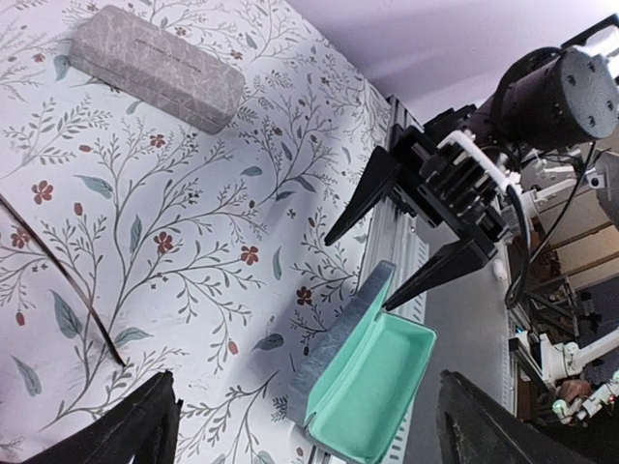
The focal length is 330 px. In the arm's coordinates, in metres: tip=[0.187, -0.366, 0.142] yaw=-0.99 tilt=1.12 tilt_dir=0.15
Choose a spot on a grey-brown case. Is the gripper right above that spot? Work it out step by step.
Grey-brown case: pixel (119, 48)
Spot straight below the gripper: (170, 386)
Gap right in the image ≈ -0.112 m
Gap up in the image ≈ 0.227 m
Image right, in the arm's axes = (cos(yaw), sin(yaw)) = (cos(-0.99), sin(-0.99)) = (0.549, -0.836)
Image up, in the arm's axes = (-sin(yaw), cos(yaw)) = (0.836, 0.549)
Move = gap right × image right + gap up × image up = -0.112 × (0.549, -0.836) + 0.227 × (0.836, 0.549) = (0.128, 0.218) m
Target = tip + move = (0.187, -0.366) + (0.128, 0.218) = (0.315, -0.148) m
Distance to move = √(0.128² + 0.218²) = 0.253 m
Lined up (within 0.02 m)? 0.253 ≥ 0.02, so no
